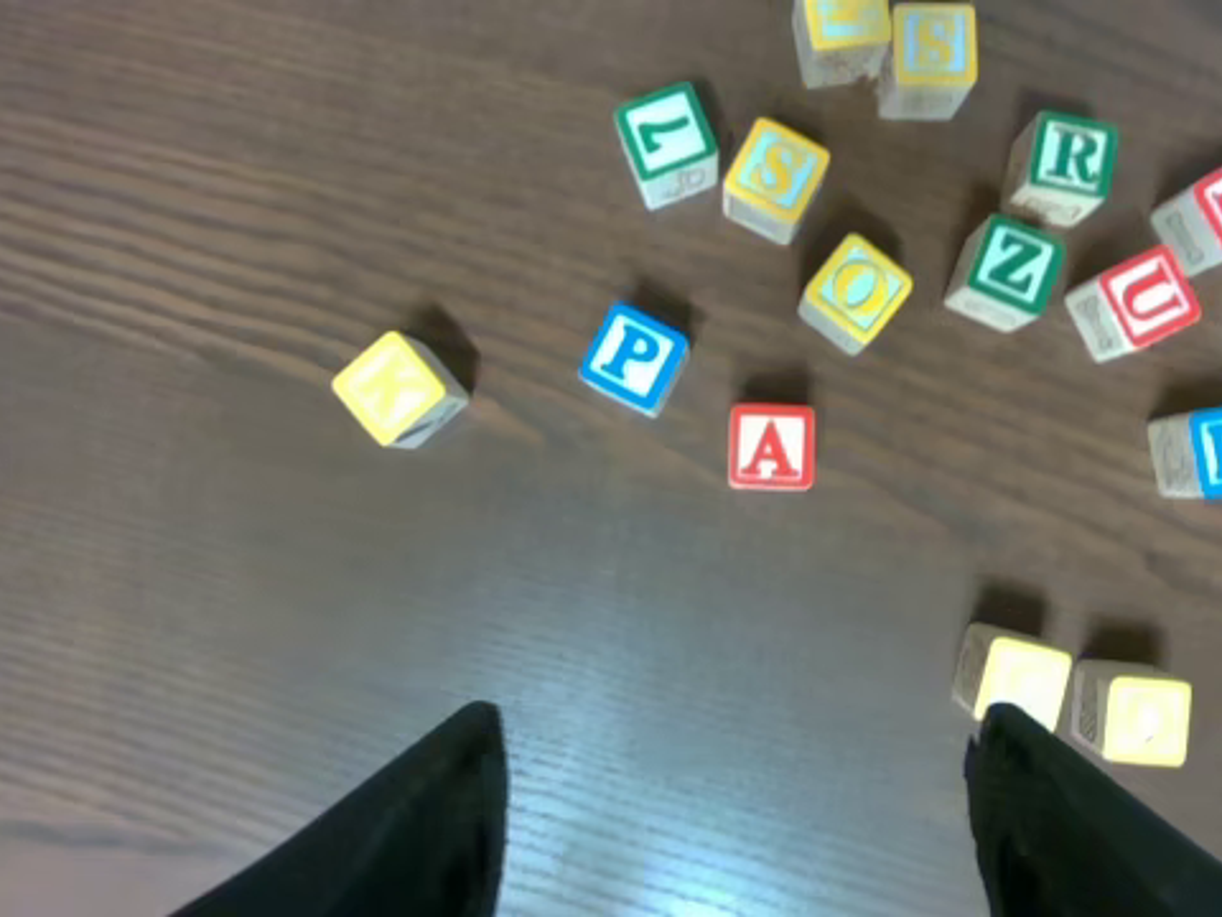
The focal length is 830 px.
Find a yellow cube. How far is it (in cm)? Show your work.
Pixel: (400, 393)
Endpoints: (364, 351), (434, 432)
Size in the image = √((434 − 364)² + (432 − 351)²) = 107 px
Real size ≈ 3.7 cm
Depth = focal length × real size ÷ size in the image = 830 × 3.7 ÷ 107 = 28.7 cm
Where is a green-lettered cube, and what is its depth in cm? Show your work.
Pixel: (1006, 276)
Endpoints: (960, 256), (1049, 293)
Size in the image = √((1049 − 960)² + (293 − 256)²) = 96 px
Real size ≈ 3.4 cm
Depth = focal length × real size ÷ size in the image = 830 × 3.4 ÷ 96 = 29.4 cm
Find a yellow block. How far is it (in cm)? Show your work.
Pixel: (859, 291)
Endpoints: (825, 262), (891, 315)
Size in the image = √((891 − 825)² + (315 − 262)²) = 85 px
Real size ≈ 3.0 cm
Depth = focal length × real size ÷ size in the image = 830 × 3.0 ÷ 85 = 29.3 cm
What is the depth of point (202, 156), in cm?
32.2
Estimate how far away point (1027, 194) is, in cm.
30.7
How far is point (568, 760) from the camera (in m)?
0.318
